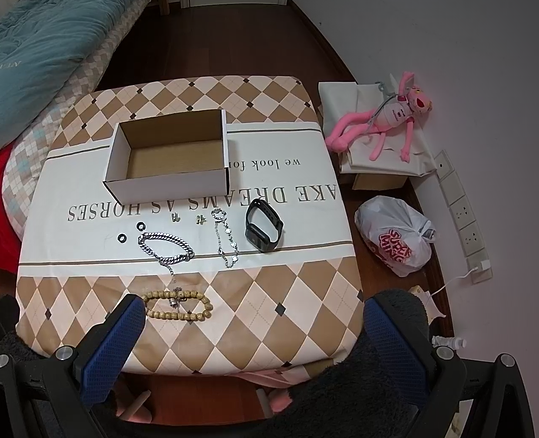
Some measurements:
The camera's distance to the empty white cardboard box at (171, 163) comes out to 41.1 centimeters.
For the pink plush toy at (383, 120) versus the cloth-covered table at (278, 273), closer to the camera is the cloth-covered table.
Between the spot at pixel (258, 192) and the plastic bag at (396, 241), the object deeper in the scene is the plastic bag at (396, 241).
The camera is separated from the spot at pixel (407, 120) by 79.0 centimeters.
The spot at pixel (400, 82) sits 76.8 centimeters from the camera.
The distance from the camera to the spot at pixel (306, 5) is 149.9 centimeters.
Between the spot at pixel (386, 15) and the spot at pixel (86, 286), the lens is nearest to the spot at pixel (86, 286).
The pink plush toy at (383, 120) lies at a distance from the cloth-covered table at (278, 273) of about 74.3 centimeters.
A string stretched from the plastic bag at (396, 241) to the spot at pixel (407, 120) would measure 43.9 centimeters.
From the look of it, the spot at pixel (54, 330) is 26.9 centimeters from the camera.
